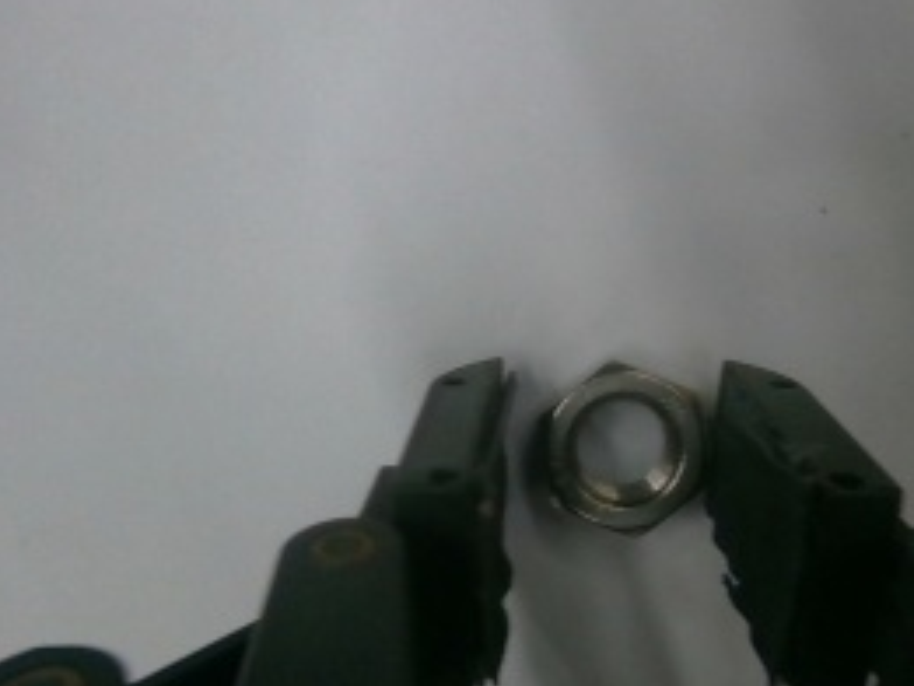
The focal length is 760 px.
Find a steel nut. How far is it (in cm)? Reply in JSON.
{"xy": [632, 505], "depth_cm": 8.9}
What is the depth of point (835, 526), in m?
0.07
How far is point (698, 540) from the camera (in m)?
0.11
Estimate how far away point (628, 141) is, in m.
0.11
